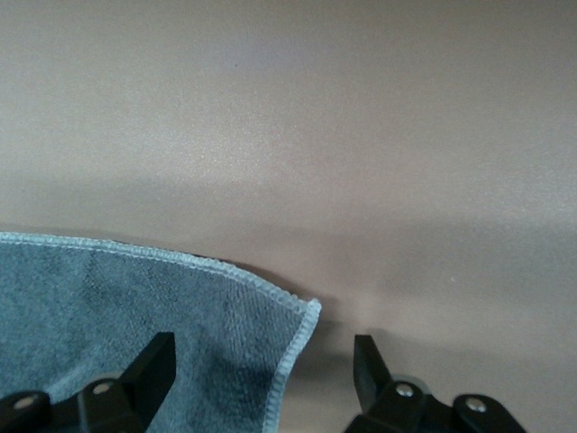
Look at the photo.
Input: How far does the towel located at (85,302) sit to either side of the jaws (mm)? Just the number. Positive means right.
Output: -94
